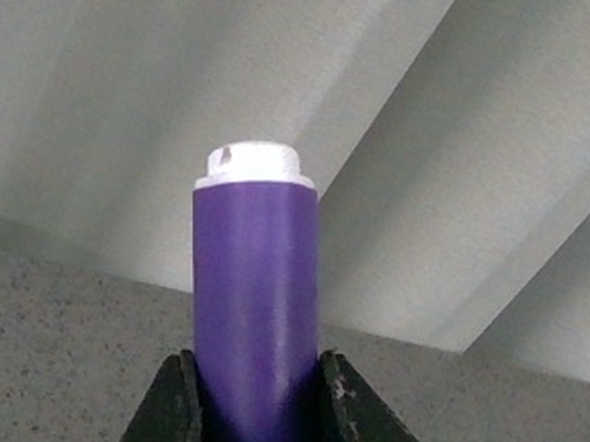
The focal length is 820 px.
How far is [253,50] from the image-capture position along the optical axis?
1.221ft

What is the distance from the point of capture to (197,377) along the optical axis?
0.092 meters

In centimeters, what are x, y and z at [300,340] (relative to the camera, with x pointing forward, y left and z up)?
(9.3, 0.0, -1.3)

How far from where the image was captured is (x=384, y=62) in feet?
1.219

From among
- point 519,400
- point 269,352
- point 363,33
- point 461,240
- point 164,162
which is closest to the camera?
point 269,352

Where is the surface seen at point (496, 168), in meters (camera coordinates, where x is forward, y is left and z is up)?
(0.440, -0.102, 0.027)

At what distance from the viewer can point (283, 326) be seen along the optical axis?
92 millimetres

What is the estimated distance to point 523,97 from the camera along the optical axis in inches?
16.66

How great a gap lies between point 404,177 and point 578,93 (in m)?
0.098

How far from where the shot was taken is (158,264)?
42.5 cm

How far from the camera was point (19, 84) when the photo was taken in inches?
13.19

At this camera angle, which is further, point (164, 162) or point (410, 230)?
point (410, 230)

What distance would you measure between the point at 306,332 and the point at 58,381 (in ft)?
0.865

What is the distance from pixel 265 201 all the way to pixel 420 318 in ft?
1.366

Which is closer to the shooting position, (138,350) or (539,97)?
(138,350)

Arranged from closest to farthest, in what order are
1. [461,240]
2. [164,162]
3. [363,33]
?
1. [363,33]
2. [164,162]
3. [461,240]

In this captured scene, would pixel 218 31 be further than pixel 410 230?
No

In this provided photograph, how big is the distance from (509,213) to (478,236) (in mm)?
21

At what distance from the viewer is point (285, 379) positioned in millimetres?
91

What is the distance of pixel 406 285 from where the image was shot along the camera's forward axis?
0.486m

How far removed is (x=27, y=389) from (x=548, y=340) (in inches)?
15.22

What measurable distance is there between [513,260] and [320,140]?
0.155m

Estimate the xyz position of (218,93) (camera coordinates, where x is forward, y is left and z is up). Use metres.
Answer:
(0.386, 0.037, 0.060)
